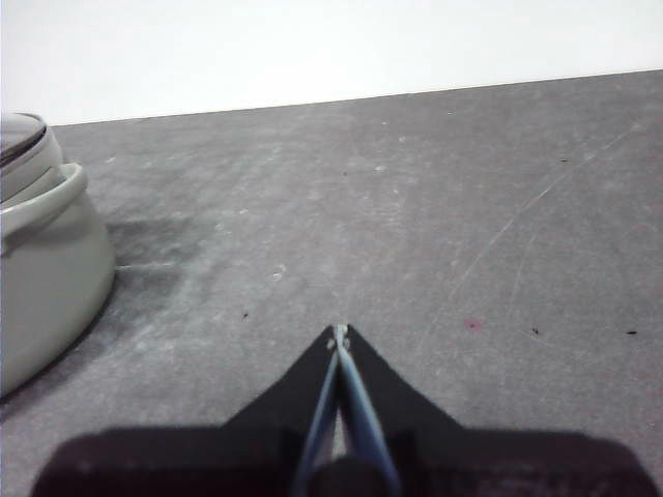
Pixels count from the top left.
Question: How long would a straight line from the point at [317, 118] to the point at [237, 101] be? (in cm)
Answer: 19 cm

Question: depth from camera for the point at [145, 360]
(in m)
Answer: 0.32 m

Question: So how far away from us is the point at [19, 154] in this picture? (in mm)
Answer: 284 mm

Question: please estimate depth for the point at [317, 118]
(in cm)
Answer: 70 cm

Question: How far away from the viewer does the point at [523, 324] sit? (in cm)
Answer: 29 cm

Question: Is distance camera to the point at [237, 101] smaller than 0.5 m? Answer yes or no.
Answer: no

